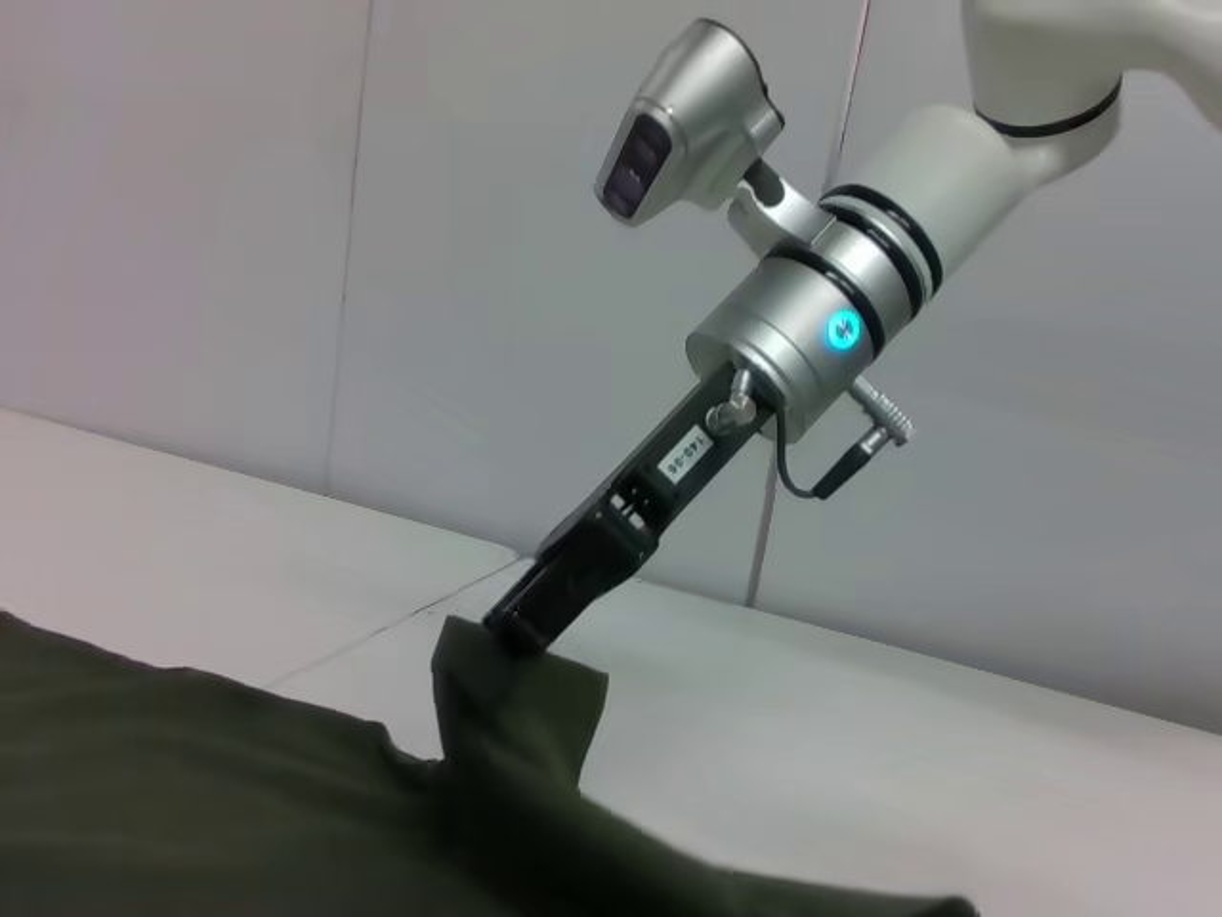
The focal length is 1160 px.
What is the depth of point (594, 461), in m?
0.894
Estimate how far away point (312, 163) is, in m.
0.931
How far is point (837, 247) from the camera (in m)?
0.473
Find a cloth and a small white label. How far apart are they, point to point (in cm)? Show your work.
Cloth: at (167, 791), depth ≈ 49.0 cm
Small white label: at (694, 447), depth ≈ 46.5 cm
Gap in the image plane ≈ 26.1 cm
Depth gap = 49.0 − 46.5 = 2.5 cm
Straight-line distance = √(gap in the image plane² + depth gap²) = √(26.1² + 2.5²) = 26.2 cm
